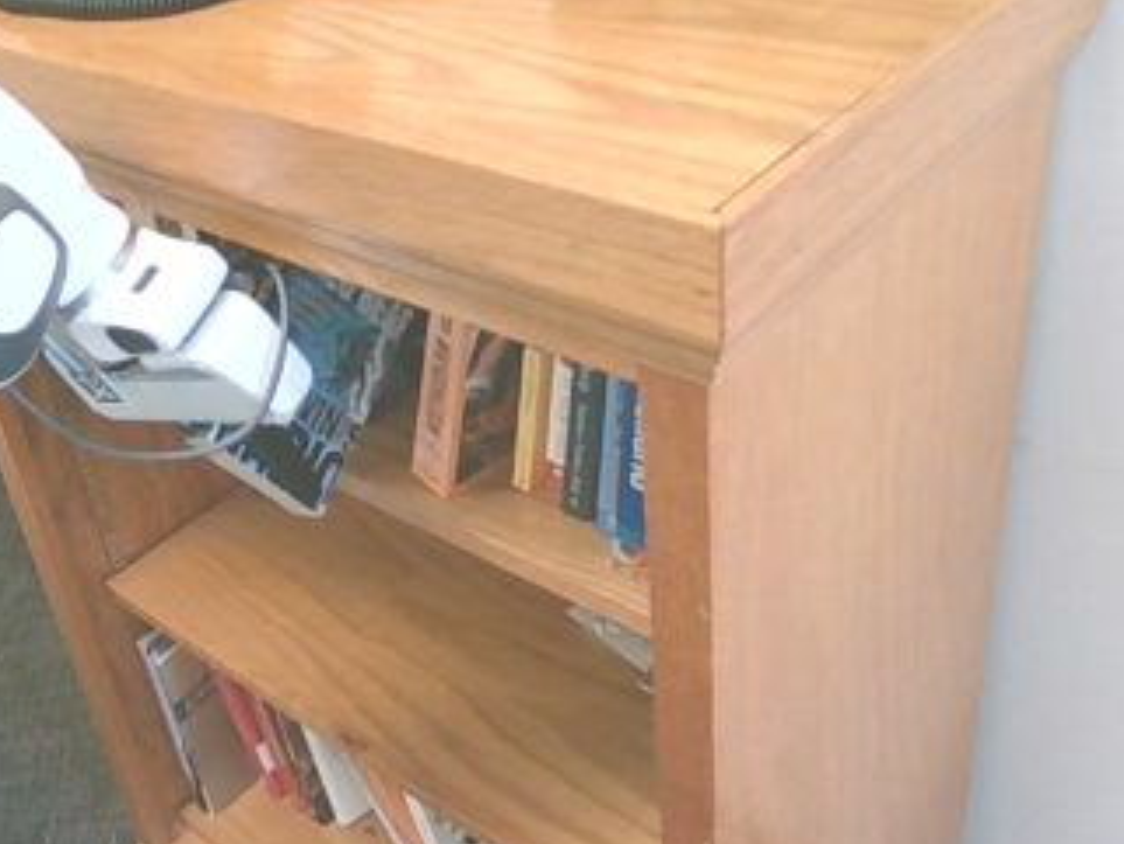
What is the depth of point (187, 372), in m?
0.797
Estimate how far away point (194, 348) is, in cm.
75.1
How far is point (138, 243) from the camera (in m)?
0.782
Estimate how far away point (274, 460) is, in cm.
86.2
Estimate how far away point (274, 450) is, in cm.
86.1
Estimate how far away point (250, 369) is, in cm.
75.9
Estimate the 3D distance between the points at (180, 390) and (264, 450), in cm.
7.1
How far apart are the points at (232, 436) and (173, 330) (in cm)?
12.8
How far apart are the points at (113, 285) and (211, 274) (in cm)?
5.6
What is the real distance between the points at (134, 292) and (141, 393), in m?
0.105
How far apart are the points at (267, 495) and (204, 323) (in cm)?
18.0
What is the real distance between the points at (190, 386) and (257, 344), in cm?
6.3
